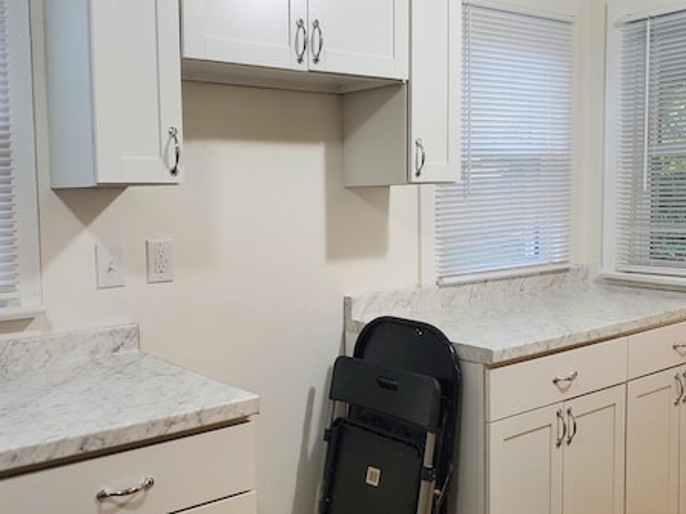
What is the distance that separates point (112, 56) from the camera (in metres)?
1.77

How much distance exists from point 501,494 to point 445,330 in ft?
1.75

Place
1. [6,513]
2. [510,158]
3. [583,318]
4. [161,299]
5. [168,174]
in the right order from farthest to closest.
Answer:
[510,158]
[583,318]
[161,299]
[168,174]
[6,513]

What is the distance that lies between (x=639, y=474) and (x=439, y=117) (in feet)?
4.76

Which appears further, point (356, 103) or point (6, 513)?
point (356, 103)

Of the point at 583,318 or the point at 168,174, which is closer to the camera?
the point at 168,174

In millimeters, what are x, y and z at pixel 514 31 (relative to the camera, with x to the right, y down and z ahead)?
(723, -951, 3178)

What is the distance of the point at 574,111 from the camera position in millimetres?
3462

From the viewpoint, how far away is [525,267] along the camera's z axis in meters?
3.30

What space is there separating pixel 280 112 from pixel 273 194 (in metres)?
0.27

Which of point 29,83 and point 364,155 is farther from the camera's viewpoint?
point 364,155

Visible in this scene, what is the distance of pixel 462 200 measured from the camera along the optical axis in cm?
304

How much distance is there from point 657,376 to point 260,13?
6.18 ft

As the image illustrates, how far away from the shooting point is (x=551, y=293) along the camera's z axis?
3285 mm

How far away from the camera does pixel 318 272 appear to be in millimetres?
2612

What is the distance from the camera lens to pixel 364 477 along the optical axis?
2.36 m

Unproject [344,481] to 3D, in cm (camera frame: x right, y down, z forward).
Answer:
(0, 72, 242)

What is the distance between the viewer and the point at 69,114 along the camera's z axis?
1.88 m

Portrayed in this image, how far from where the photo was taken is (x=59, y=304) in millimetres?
2065

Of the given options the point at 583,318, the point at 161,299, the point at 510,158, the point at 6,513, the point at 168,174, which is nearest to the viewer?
the point at 6,513

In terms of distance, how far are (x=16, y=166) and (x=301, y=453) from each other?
53.1 inches

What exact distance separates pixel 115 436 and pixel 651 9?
2860 millimetres

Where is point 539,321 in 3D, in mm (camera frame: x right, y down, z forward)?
(677, 222, 2611)
